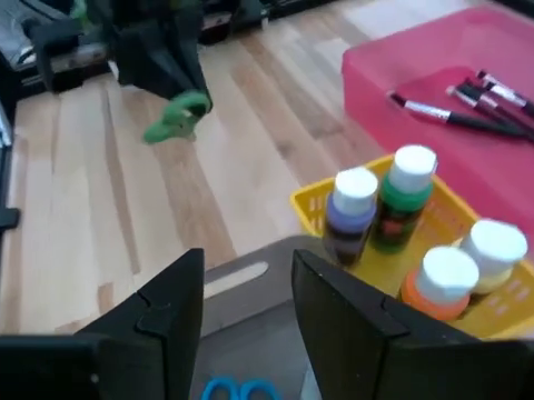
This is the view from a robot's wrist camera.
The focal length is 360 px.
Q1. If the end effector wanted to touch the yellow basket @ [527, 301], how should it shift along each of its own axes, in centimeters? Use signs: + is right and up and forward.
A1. [19, -9, 10]

